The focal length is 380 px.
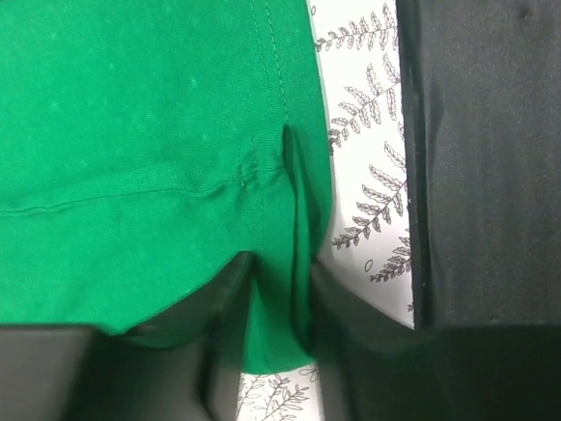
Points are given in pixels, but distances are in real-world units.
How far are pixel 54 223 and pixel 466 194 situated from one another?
18.0 cm

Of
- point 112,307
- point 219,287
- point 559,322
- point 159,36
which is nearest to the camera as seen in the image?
point 219,287

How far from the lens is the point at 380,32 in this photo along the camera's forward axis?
0.132 metres

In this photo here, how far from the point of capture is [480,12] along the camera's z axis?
123mm

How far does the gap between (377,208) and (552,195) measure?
0.189ft

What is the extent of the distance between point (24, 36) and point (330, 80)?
0.142 metres

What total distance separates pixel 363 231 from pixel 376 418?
9.7 cm

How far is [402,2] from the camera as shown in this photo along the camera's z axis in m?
0.129

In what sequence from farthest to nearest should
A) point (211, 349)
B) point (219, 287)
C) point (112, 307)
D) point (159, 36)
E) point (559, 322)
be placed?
1. point (112, 307)
2. point (159, 36)
3. point (559, 322)
4. point (219, 287)
5. point (211, 349)

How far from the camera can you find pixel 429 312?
14.3cm

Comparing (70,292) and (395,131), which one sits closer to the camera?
(395,131)

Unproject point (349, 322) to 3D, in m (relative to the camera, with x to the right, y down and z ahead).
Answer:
(0.015, 0.024, 0.081)

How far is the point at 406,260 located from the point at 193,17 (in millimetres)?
124

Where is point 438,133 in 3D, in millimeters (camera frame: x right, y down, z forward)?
(55, -27, 132)

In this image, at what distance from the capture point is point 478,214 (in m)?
0.133

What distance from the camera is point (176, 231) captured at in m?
0.161

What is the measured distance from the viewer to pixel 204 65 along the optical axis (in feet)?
0.493

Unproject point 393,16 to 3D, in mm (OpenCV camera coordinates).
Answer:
(39, -67, 131)

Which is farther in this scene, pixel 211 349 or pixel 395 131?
pixel 395 131

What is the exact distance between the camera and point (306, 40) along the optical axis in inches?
5.42

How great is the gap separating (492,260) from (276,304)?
0.082m

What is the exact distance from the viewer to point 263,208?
14.8cm

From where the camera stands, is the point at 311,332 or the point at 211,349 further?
the point at 311,332
